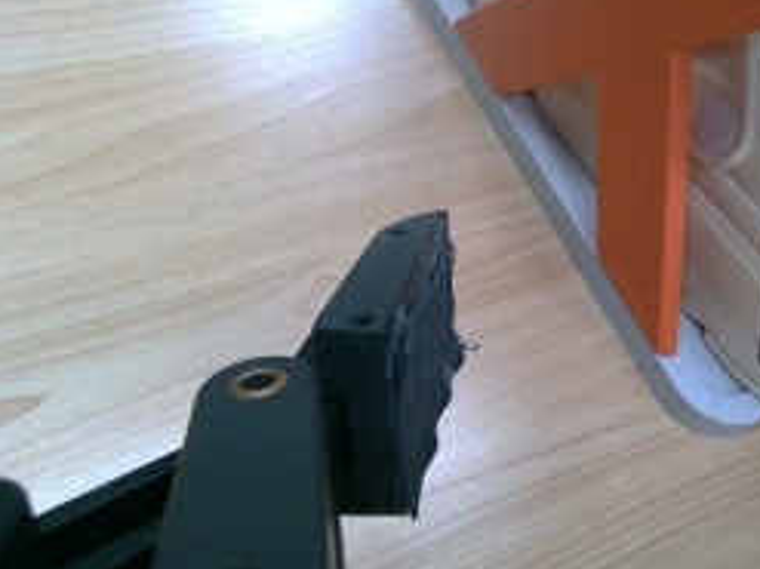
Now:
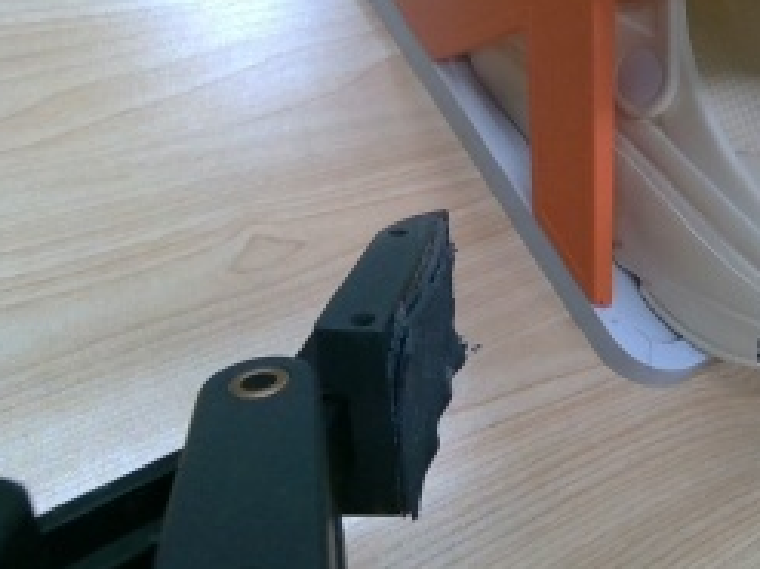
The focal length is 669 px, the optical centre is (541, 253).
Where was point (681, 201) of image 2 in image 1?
[753, 254]
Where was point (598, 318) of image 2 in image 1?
[661, 366]
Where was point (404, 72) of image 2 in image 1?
[468, 104]
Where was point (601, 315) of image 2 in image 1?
[665, 364]
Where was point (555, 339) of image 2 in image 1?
[617, 387]
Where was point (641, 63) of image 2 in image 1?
[717, 112]
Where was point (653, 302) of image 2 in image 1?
[718, 352]
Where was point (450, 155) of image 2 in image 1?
[513, 192]
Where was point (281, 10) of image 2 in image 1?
[348, 42]
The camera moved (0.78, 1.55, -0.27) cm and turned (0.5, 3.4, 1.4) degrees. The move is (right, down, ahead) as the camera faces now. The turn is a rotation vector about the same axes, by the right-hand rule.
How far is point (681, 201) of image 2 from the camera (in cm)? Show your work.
Match in image 1: (753, 254)
Lens distortion: small
With the camera's turn undone = (753, 254) rotated by (-0.5, -3.4, -1.4) degrees = (710, 255)
Parallax in y = 255 - 201 = 54 px
Pixels from centre = 255 - 253 = 2 px
Depth = (focal length × move down - pixels from centre × move ahead) / parallax = (669 × 1.55 - 2 × (-0.27)) / 54 = (1036.95 - (-0.54)) / 54 = 1037.49 / 54 = 19.2 cm
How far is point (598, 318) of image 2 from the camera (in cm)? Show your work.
Match in image 1: (661, 366)
Lens distortion: small
With the camera's turn undone = (661, 366) rotated by (-0.5, -3.4, -1.4) degrees = (623, 369)
Parallax in y = 369 - 318 = 51 px
Pixels from centre = 369 - 253 = 116 px
Depth = (focal length × move down - pixels from centre × move ahead) / parallax = (669 × 1.55 - 116 × (-0.27)) / 51 = (1036.95 - (-31.32)) / 51 = 1068.27 / 51 = 20.9 cm
